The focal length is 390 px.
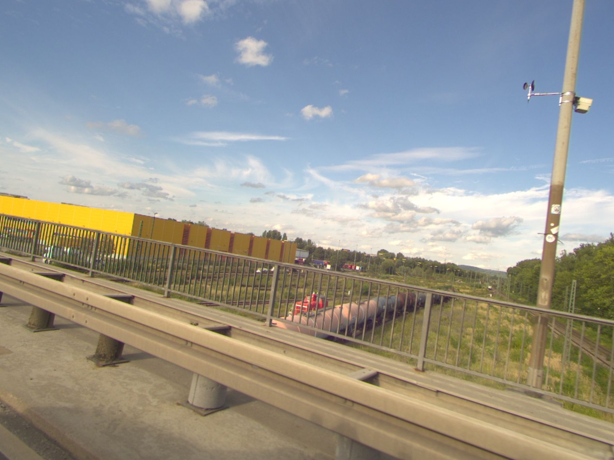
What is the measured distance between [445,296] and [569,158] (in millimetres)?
2109

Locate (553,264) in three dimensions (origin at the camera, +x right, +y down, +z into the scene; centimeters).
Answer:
(285, 38, 432)

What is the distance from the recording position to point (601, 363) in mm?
49230

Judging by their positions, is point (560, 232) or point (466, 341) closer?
point (560, 232)

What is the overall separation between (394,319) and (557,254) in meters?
70.3

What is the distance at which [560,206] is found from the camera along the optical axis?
437cm

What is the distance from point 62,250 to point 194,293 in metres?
4.56

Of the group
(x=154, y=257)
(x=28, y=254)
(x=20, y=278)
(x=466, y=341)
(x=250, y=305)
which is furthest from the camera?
(x=250, y=305)

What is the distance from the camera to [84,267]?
8.99 m

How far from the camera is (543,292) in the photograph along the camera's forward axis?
171 inches

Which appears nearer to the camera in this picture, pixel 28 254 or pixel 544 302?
pixel 544 302

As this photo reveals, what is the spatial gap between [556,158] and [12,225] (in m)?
12.5

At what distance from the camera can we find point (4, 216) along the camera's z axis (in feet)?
36.1

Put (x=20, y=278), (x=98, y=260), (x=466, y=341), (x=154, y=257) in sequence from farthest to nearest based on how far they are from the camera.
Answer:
(x=466, y=341)
(x=98, y=260)
(x=154, y=257)
(x=20, y=278)

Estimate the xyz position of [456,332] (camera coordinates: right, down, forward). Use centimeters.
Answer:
(2507, 1648, 6300)

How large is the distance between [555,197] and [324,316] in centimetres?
3536

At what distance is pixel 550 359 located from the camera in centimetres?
4648

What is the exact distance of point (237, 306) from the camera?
6183 centimetres

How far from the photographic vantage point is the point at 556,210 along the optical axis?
4.37 metres

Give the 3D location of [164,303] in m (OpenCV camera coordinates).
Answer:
(-20.30, 10.16, 56.73)

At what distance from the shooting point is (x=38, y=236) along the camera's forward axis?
400 inches

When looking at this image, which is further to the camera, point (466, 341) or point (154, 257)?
point (466, 341)

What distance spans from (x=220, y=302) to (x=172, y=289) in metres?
58.3
